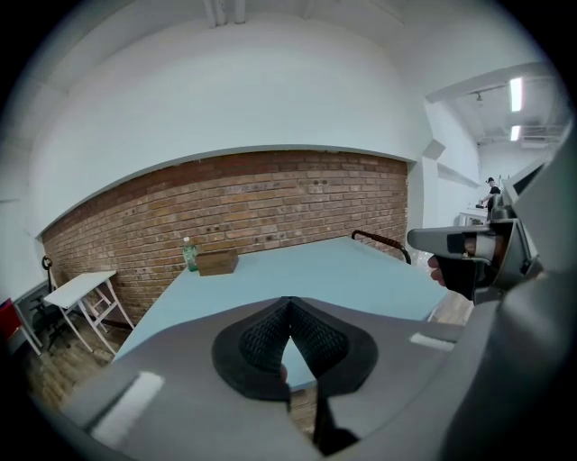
which one is more distant the brown box at (218, 262) or pixel (370, 299)
brown box at (218, 262)
Looking at this photo, what's the depth of pixel (318, 310) in cm? Just the number.
8.4
I'm trying to figure out if pixel (383, 194) or pixel (239, 153) is closer to the camera. Which?
pixel (239, 153)
When you look at this photo, can you tell me which of the two, pixel (362, 241) or pixel (372, 300), is positioned farther away from the camera that took it?
pixel (362, 241)
If I'm looking through this camera, how far away is pixel (406, 212) in cm? Just the number.
121.1
Distance between pixel (370, 299) and pixel (362, 241) please
[cm] Just the number.
82.7
dist the brown box at (218, 262) to pixel (383, 194) in cm? Just the number.
140.4
